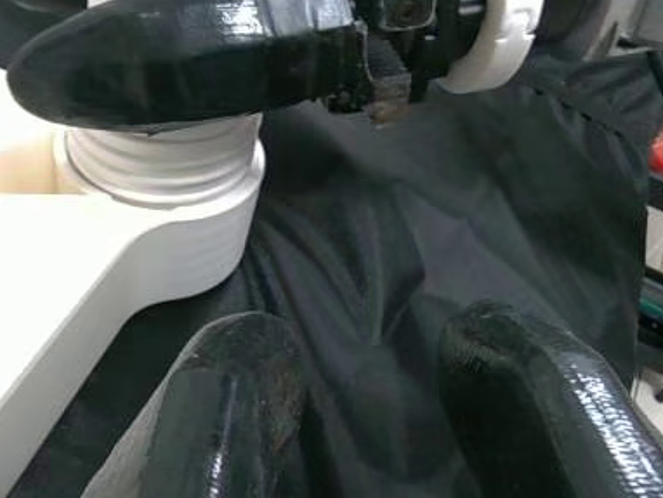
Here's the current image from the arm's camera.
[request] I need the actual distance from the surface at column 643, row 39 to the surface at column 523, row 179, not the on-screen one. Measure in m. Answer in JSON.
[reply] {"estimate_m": 0.096}
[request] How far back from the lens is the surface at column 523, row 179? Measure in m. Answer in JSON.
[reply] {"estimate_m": 0.284}
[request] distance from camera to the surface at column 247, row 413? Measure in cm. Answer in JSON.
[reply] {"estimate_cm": 7.1}
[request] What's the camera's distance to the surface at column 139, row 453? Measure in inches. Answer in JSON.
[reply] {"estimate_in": 2.5}
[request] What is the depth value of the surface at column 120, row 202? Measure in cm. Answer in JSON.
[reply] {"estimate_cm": 16.4}
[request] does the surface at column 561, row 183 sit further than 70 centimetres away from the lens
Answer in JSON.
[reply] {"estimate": false}
